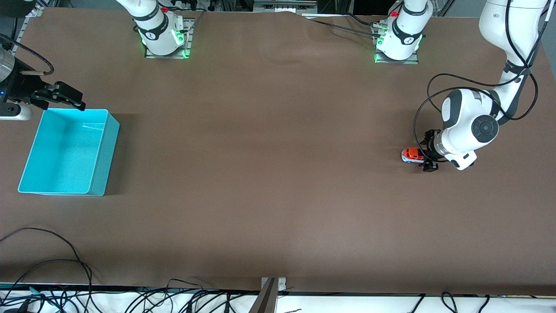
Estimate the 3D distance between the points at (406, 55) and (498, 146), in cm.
51.8
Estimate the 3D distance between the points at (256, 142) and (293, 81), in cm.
31.4
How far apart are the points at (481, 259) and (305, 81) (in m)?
0.929
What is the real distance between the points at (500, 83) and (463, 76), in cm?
51.4
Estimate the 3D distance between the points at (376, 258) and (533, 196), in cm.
65.2
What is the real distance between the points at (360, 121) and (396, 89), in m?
0.224
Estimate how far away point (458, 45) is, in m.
1.274
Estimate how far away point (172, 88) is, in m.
1.201
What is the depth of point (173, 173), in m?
1.085
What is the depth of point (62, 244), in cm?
100.6
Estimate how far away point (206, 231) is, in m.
1.014
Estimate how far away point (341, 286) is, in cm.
96.0
